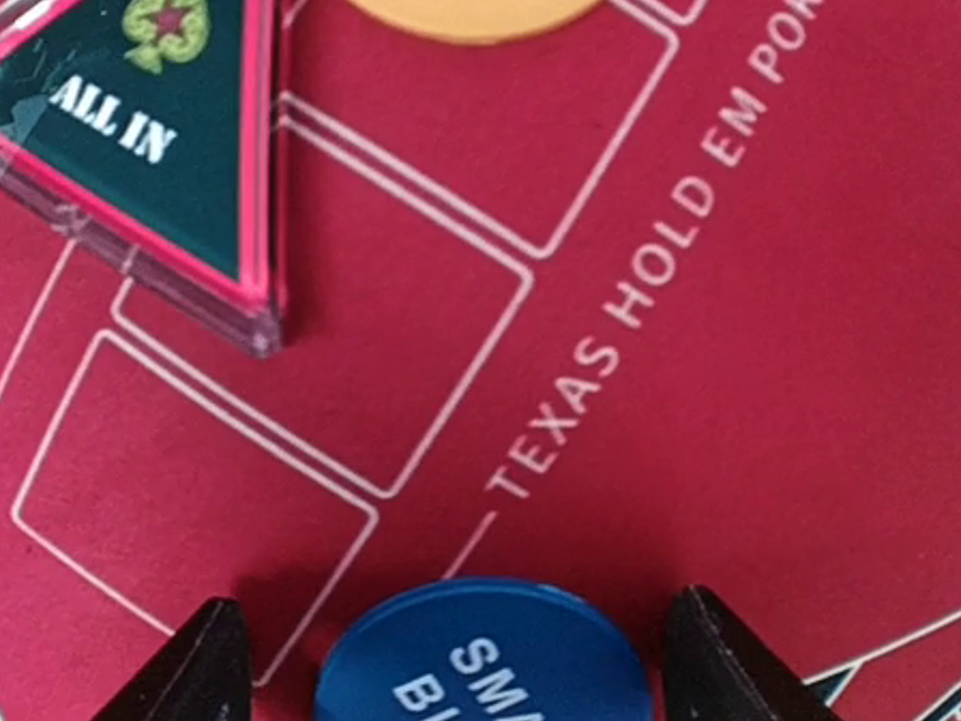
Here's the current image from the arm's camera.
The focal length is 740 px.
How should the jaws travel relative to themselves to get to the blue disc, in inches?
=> Right 0.1 in, down 0.1 in, back 0.2 in
